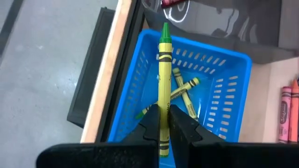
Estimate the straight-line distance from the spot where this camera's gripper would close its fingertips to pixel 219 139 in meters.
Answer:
0.051

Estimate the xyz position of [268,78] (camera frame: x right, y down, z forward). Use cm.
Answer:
(15.9, -0.8, 20.2)

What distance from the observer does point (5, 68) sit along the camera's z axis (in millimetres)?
1050

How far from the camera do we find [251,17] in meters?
0.213

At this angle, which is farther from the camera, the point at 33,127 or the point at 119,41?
the point at 33,127

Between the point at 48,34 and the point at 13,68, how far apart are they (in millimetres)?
342

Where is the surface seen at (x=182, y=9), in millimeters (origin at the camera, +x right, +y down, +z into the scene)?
(45, -109, 214)

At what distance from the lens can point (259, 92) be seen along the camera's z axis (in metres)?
0.200

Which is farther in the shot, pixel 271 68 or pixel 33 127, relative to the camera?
pixel 33 127

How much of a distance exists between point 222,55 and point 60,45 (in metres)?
1.191

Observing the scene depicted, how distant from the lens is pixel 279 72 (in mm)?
204

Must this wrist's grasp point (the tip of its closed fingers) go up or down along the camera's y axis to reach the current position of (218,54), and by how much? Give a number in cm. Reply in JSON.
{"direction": "up", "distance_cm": 5.0}

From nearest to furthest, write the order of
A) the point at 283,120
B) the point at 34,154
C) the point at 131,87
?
1. the point at 131,87
2. the point at 283,120
3. the point at 34,154

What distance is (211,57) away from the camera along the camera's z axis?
0.158m

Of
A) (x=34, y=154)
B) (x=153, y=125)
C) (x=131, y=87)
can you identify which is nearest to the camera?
(x=153, y=125)

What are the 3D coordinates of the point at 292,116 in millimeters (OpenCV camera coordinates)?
(178, 39, 189)

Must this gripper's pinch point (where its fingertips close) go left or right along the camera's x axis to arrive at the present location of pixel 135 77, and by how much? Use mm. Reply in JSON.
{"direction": "left", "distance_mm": 26}

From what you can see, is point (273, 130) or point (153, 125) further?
point (273, 130)

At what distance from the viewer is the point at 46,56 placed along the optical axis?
3.474ft

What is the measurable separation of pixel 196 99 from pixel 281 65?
12.8cm

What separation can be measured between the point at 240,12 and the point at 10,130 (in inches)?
54.48

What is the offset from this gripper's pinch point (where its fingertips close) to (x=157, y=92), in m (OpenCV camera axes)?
(-0.001, -0.010, 0.087)

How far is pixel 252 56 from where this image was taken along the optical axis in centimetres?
18.0

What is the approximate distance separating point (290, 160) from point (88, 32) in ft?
3.977

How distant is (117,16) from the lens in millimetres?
208

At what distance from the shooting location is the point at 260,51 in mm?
162

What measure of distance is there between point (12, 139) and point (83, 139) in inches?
46.87
